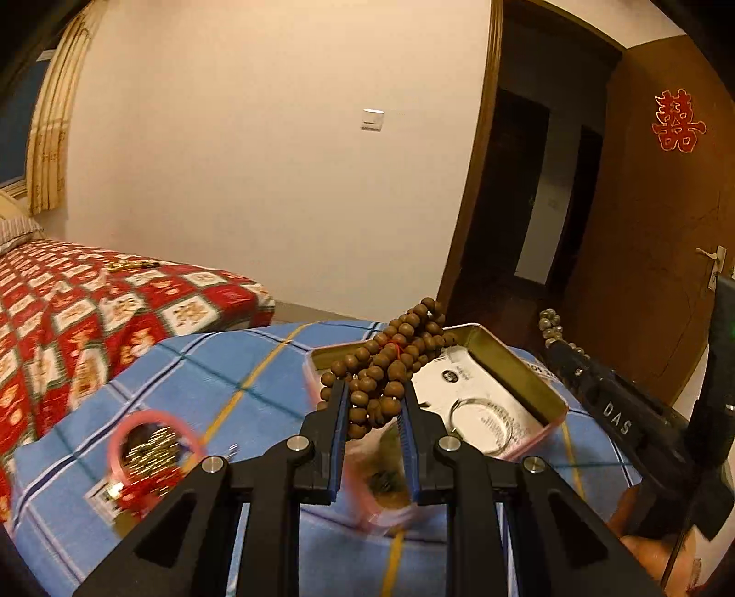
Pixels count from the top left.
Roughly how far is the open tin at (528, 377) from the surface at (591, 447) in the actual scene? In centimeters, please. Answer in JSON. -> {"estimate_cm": 11.6}
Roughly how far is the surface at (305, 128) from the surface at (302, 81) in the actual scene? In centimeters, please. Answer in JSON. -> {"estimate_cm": 25.5}
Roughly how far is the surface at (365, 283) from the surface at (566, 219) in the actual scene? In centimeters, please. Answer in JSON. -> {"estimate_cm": 252.2}
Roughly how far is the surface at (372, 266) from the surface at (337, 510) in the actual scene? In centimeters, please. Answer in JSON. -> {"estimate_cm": 121.7}
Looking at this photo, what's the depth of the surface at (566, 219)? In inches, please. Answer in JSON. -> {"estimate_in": 93.6}
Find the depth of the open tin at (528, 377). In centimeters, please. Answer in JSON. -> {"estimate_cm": 24.8}
